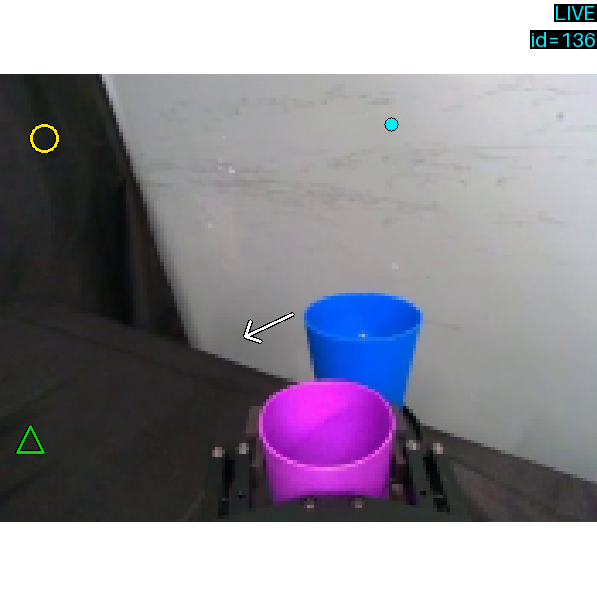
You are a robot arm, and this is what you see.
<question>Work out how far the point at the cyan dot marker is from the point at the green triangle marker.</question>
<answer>22.2 inches</answer>
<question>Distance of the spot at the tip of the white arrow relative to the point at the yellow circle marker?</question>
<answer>21.4 inches</answer>
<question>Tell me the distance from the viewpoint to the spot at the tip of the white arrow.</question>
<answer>34.3 inches</answer>
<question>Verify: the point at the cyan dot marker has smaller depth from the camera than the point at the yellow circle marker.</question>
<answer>yes</answer>
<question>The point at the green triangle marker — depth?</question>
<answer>14.8 inches</answer>
